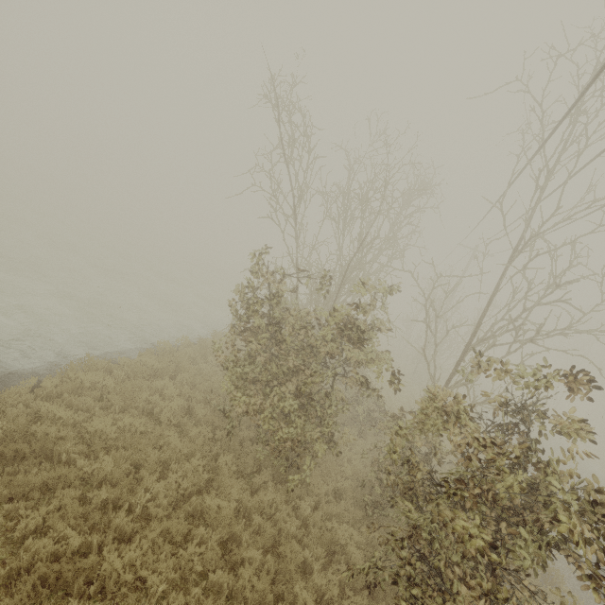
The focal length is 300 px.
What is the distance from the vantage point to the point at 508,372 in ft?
13.2

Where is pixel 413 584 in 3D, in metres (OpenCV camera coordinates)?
(1.58, 4.01, 4.30)

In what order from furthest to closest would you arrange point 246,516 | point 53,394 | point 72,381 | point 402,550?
point 72,381 → point 53,394 → point 246,516 → point 402,550

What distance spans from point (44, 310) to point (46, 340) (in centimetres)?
329

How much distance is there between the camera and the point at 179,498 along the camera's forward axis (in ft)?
21.4

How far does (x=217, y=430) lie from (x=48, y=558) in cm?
428

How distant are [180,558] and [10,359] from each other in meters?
7.64

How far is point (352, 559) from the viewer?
21.1 feet

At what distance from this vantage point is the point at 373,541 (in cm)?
732

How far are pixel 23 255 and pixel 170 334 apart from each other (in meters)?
11.3

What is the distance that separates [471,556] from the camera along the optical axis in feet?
15.0

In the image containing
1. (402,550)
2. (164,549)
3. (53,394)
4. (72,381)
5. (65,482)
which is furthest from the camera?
(72,381)

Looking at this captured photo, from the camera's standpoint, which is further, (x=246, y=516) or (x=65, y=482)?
(x=246, y=516)

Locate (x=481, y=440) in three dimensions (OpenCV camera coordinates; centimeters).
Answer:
(241, 187, 407)

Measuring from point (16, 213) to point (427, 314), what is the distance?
113 ft

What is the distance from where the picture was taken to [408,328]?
95.1 feet

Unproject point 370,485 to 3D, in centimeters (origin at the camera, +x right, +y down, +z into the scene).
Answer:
(191, 516, 854)

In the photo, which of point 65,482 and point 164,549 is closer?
point 164,549

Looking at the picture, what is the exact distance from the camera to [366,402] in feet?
39.4

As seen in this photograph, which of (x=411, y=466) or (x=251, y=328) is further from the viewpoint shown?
(x=251, y=328)

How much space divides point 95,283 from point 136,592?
58.6ft

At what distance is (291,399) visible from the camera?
7.32 m
